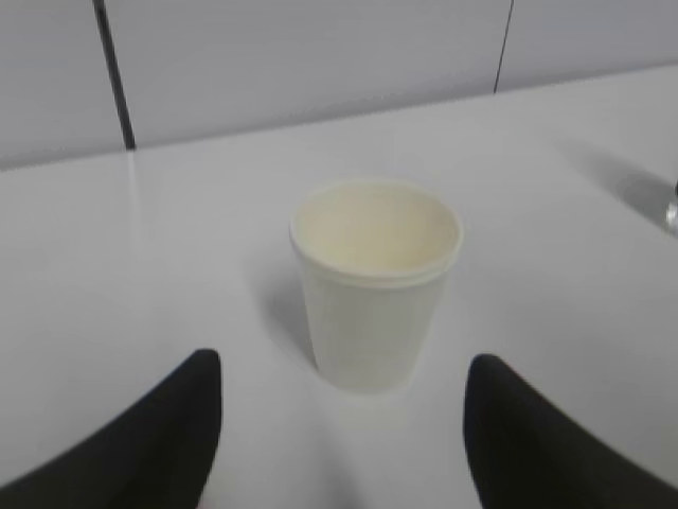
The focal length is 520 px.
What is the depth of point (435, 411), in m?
0.231
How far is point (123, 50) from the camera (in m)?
0.421
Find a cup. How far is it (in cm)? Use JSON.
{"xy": [375, 282], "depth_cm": 18.7}
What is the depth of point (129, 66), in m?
0.429
